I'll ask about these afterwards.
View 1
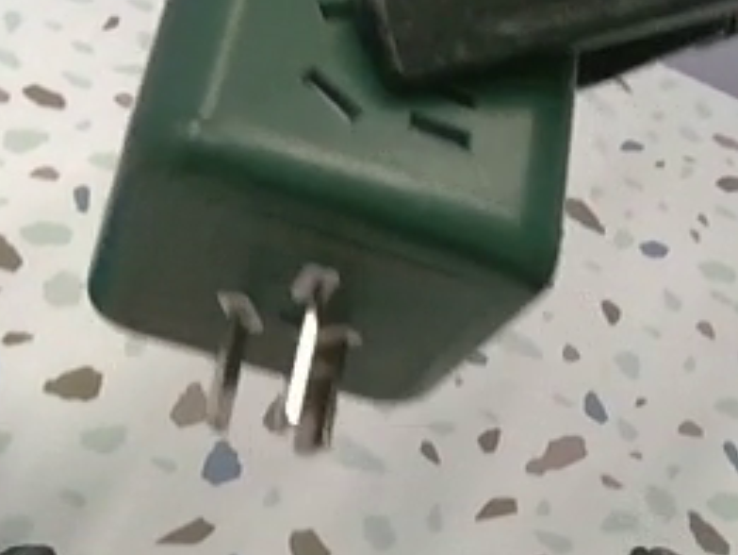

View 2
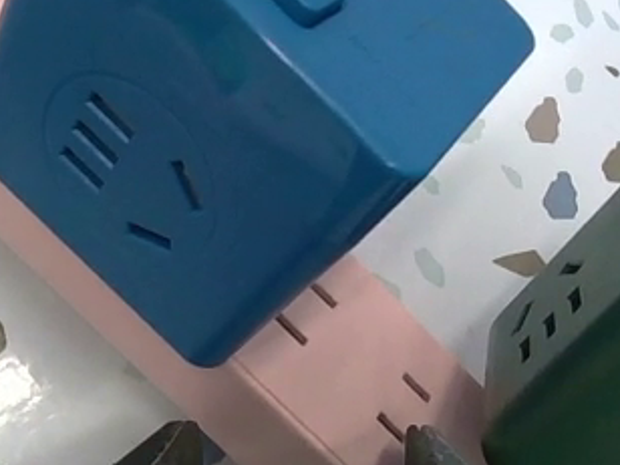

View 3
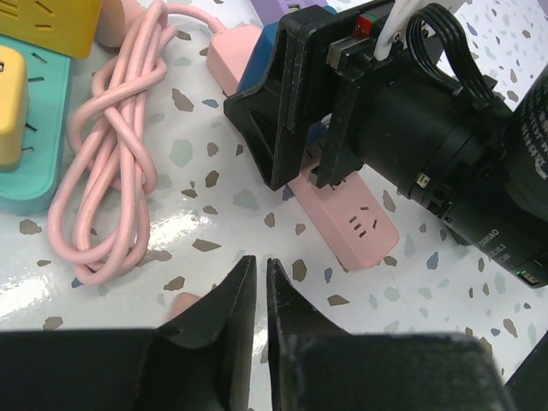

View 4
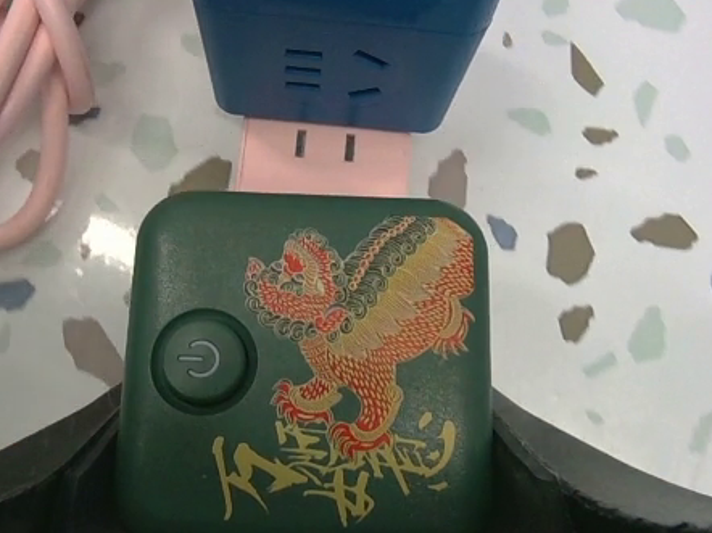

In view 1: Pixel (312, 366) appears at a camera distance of fifteen centimetres.
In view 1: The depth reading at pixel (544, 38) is fourteen centimetres.
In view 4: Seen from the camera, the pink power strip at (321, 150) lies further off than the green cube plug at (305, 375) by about seven centimetres.
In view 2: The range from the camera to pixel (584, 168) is twenty-five centimetres.
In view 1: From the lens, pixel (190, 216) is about fourteen centimetres away.
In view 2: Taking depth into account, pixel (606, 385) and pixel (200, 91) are seven centimetres apart.
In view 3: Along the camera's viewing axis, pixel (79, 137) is eighteen centimetres out.
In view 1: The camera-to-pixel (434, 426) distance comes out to thirty-nine centimetres.
